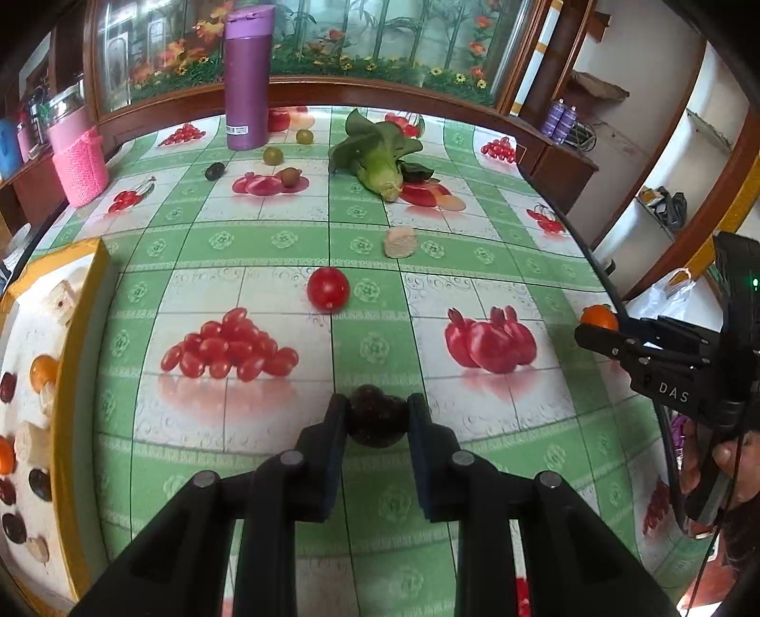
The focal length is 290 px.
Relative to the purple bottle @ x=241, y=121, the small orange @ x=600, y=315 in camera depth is closer.
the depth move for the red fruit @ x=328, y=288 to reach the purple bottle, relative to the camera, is farther
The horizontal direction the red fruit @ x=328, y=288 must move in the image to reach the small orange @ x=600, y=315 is right.
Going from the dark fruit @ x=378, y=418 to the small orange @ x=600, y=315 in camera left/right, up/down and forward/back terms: 0.166m to the right, 0.046m up and 0.056m forward.
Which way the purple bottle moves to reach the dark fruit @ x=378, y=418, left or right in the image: right.
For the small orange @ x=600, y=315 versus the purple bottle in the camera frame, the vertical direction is down.
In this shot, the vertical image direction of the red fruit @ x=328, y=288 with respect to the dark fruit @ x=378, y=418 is up.
